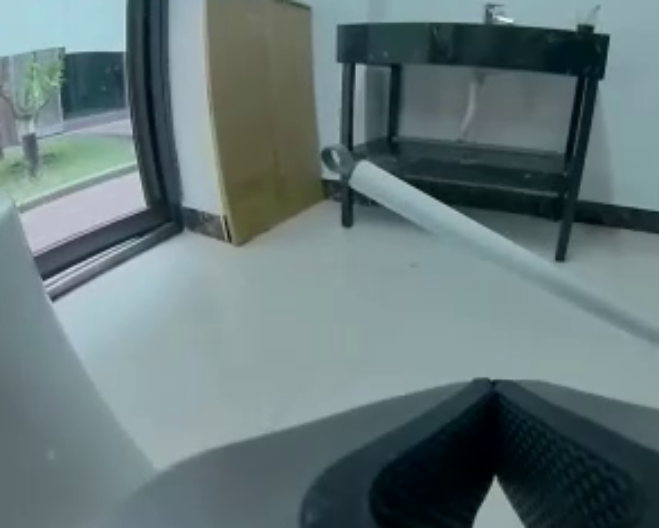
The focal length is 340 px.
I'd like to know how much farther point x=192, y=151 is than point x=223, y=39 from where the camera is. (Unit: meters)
approx. 0.25 metres
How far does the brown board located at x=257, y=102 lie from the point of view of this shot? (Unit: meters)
approx. 1.45 metres
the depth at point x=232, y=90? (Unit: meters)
approx. 1.33 metres
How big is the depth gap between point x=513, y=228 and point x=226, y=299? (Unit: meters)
approx. 0.24 metres
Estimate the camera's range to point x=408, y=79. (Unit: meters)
approx. 1.58 metres
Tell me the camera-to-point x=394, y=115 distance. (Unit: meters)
approx. 1.69 metres
